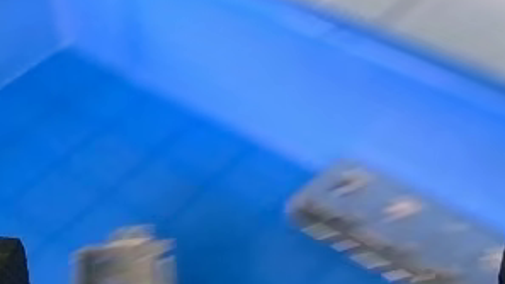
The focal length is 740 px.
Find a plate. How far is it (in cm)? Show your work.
Pixel: (417, 238)
Opposite edges: (387, 279), (431, 202)
Size in the image = sqrt((431 - 387)^2 + (279 - 202)^2) = 89 px
Real size ≈ 3.5 cm
Distance from the camera = focal length * real size / size in the image = 740 * 3.5 / 89 = 29.1 cm
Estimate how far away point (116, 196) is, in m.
0.316
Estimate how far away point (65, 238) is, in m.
0.302
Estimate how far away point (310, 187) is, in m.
0.293
